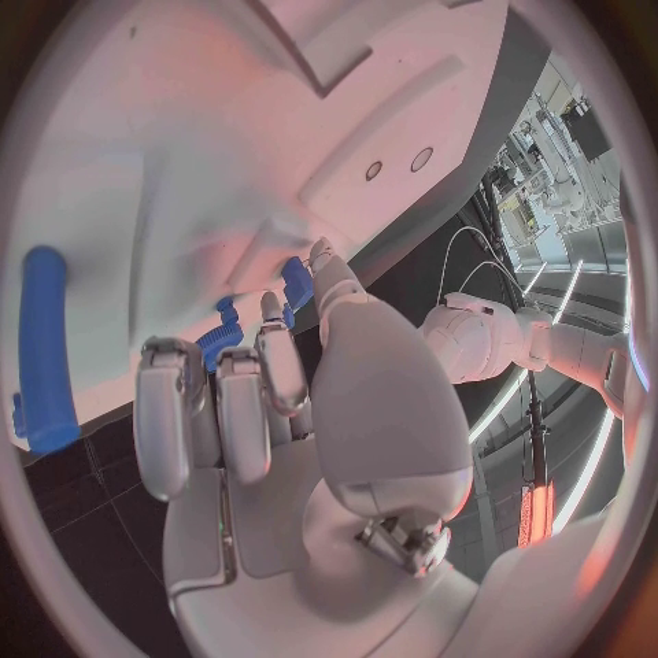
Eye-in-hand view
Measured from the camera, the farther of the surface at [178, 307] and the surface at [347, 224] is the surface at [347, 224].
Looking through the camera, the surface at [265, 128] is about 48 mm away.
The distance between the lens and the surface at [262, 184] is 70 mm.
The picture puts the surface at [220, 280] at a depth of 107 mm.
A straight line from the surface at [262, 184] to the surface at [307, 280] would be 63 mm long.
